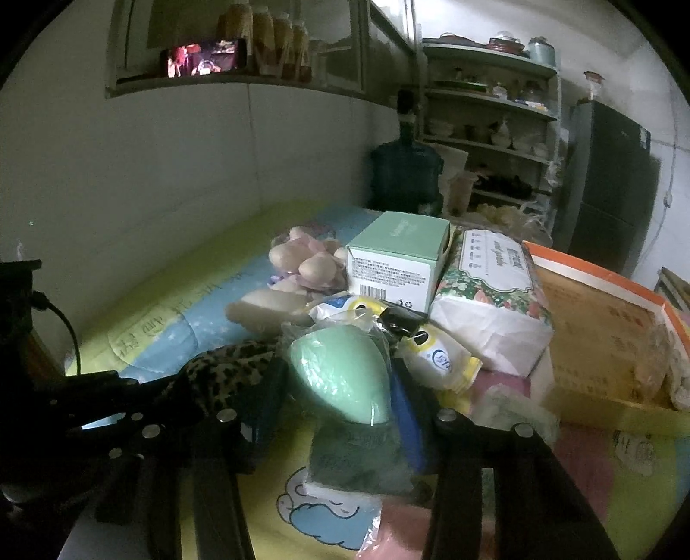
Question: Which has the larger depth value, the surface at (x=313, y=321) or the surface at (x=299, y=520)?
Answer: The surface at (x=313, y=321)

Question: Which has the larger depth value, the surface at (x=114, y=345) or the surface at (x=519, y=356)?
Answer: The surface at (x=114, y=345)

Question: Which has the larger depth value, the surface at (x=221, y=340) or the surface at (x=419, y=83)?
Answer: The surface at (x=419, y=83)

Question: Along the viewing direction, how far away is the surface at (x=404, y=480)?
Answer: Approx. 92 millimetres

Question: What distance separates the surface at (x=299, y=520) from the surface at (x=419, y=83)?
Answer: Approx. 2065 millimetres

